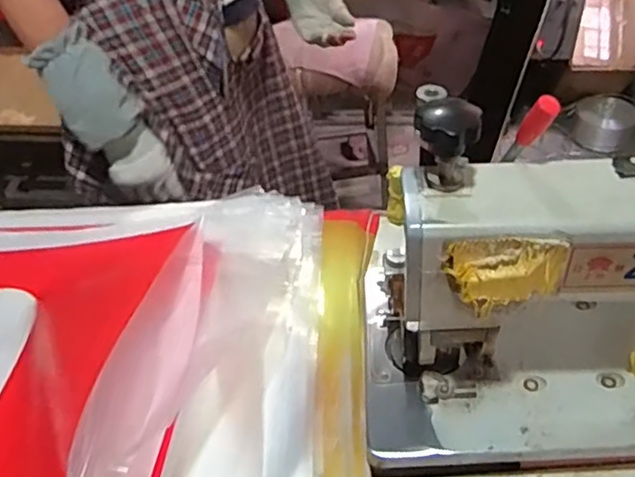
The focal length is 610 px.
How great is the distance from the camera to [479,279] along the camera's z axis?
0.439 meters

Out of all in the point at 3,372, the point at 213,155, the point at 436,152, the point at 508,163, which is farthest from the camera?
the point at 213,155

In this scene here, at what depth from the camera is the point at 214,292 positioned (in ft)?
2.188

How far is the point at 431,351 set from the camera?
0.533 m

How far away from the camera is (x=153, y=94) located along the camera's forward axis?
36.10 inches

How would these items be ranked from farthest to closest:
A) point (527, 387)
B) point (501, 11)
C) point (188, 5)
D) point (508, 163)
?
point (501, 11)
point (188, 5)
point (527, 387)
point (508, 163)

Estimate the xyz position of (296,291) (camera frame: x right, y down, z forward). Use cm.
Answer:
(-2.1, 6.1, 69.3)

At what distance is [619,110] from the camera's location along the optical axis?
2282mm

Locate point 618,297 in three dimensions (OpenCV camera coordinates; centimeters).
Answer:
(24.0, 4.7, 45.7)

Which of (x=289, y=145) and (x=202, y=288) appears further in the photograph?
(x=289, y=145)

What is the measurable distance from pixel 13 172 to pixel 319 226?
1.609 metres

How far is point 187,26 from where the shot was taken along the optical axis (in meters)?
0.913

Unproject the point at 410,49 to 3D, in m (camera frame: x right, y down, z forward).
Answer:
(0.347, -0.676, 2.262)

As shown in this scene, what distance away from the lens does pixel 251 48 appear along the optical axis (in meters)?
1.020

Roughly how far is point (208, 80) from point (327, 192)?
412mm

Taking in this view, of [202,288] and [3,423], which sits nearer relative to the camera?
[3,423]

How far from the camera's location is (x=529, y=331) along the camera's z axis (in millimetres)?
593

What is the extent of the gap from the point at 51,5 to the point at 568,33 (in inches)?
62.46

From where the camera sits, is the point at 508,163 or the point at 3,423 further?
the point at 3,423

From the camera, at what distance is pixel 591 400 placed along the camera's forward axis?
53.1cm

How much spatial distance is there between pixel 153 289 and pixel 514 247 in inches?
13.12

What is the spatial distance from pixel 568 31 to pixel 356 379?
171.8 centimetres
